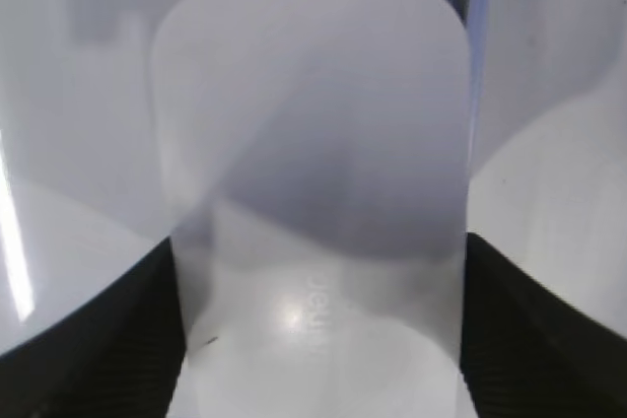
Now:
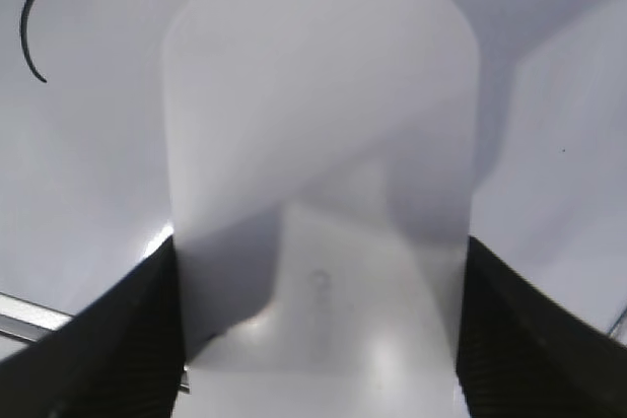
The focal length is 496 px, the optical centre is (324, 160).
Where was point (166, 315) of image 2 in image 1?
on the gripper
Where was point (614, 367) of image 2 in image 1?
on the gripper
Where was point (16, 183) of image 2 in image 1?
out of view
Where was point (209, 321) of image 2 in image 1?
moved
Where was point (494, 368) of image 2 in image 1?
on the gripper
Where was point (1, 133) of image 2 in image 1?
out of view
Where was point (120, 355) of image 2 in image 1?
on the gripper
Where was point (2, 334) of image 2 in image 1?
out of view
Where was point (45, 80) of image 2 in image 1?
out of view
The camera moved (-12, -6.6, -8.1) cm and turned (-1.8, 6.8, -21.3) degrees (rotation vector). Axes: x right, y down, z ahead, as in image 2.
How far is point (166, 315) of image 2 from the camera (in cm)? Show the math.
In image 1: it moves with the camera, so can't triangulate
Depth: about 9.6 cm
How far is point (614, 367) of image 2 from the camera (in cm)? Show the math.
In image 1: it moves with the camera, so can't triangulate
Depth: about 6.8 cm
